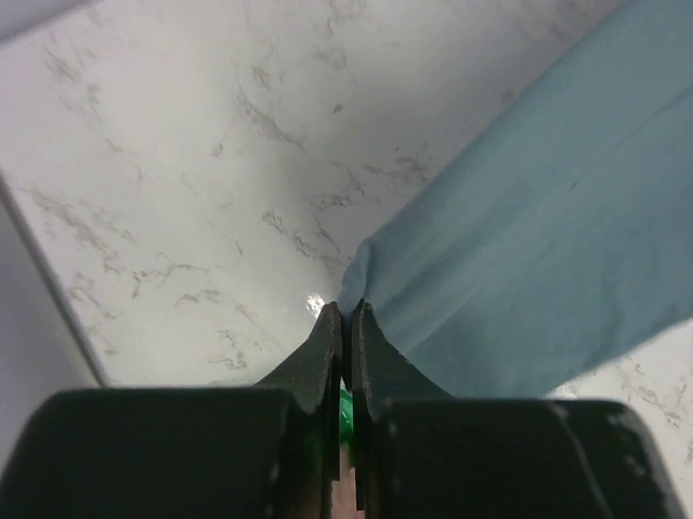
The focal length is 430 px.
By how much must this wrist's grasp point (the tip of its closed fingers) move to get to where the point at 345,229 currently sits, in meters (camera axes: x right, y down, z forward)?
(-0.004, -0.047, 0.228)

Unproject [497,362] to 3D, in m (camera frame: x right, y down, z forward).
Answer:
(0.112, 0.079, 0.327)

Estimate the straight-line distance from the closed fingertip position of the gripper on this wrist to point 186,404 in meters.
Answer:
0.117

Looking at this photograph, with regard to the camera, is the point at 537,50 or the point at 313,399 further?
the point at 537,50

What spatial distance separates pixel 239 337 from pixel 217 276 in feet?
0.193

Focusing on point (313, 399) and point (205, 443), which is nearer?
point (205, 443)

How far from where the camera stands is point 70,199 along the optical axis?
369 mm

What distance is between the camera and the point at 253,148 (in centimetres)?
37.1

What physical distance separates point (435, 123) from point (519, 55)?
96 mm

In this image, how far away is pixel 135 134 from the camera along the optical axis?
0.367 metres

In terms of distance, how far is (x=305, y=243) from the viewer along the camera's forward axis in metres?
0.377

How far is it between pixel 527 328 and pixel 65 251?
1.297 feet

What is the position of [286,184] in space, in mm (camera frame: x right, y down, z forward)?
(-58, -68, 374)

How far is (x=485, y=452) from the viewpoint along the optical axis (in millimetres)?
31

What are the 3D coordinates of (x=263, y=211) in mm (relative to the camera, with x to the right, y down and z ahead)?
(-79, -44, 374)

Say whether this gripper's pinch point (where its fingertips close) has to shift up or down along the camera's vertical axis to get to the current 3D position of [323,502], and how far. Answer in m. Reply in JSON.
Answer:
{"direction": "down", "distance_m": 0.021}

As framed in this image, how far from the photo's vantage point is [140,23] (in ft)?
1.188

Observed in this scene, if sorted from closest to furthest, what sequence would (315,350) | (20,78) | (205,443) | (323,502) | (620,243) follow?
(205,443) < (323,502) < (315,350) < (620,243) < (20,78)

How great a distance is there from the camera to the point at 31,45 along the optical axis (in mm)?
360

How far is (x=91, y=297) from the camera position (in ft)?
1.227

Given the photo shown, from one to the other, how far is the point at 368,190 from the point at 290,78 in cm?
11.9

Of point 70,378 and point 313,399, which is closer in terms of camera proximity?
point 313,399

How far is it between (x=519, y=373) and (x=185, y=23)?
0.405m

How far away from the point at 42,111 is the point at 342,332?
390mm

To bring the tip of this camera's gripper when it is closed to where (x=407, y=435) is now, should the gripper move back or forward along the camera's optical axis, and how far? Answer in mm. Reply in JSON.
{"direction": "back", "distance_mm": 116}

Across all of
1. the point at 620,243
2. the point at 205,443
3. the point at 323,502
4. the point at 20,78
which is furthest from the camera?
the point at 20,78

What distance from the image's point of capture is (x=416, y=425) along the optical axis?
3.2cm
